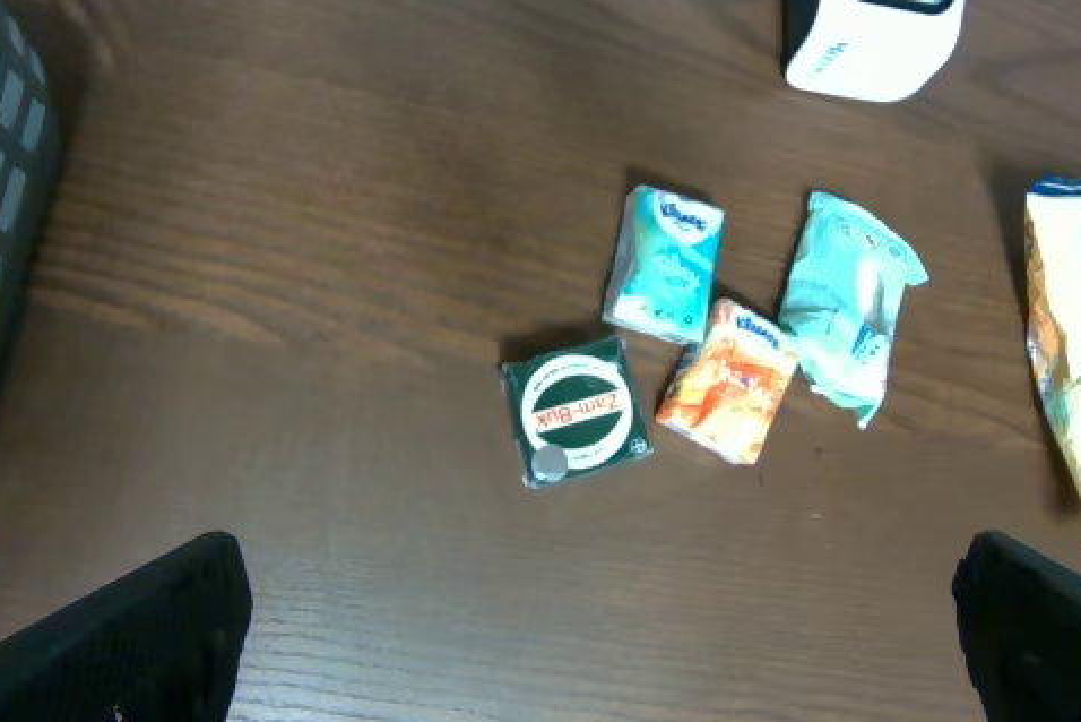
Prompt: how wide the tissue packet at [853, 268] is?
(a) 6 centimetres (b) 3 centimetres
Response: a

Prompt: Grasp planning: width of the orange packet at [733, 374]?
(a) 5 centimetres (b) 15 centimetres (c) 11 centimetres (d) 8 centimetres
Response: a

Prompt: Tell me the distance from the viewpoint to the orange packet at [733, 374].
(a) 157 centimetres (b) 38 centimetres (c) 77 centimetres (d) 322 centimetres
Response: b

